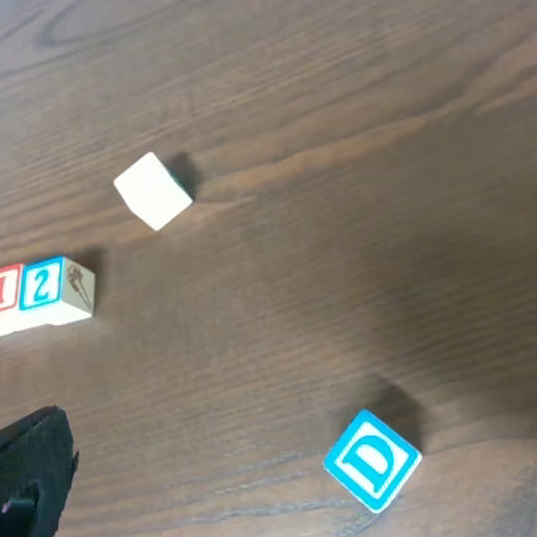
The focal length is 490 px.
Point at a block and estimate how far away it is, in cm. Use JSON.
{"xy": [372, 461], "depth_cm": 19.9}
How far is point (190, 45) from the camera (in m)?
0.370
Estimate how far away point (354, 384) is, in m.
0.242
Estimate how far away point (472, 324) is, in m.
0.237
